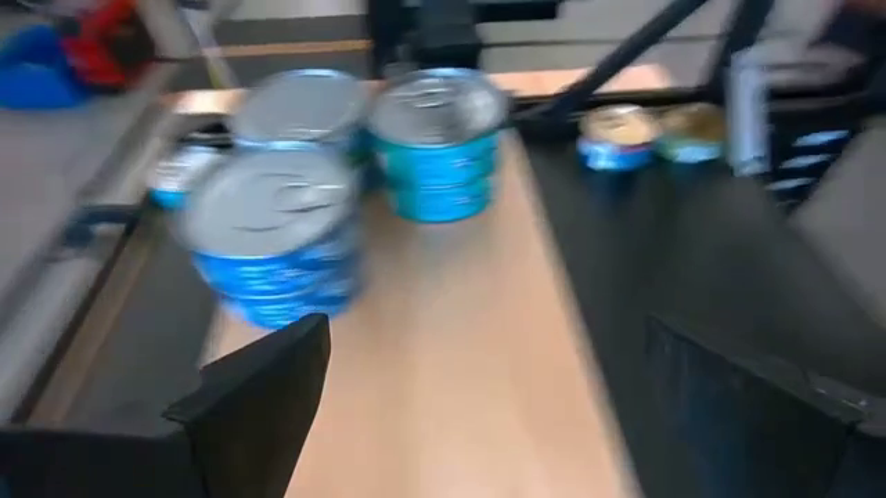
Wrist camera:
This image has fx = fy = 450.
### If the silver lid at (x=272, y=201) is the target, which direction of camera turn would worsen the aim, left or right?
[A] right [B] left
[A]

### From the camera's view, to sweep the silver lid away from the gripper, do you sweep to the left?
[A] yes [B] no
[A]

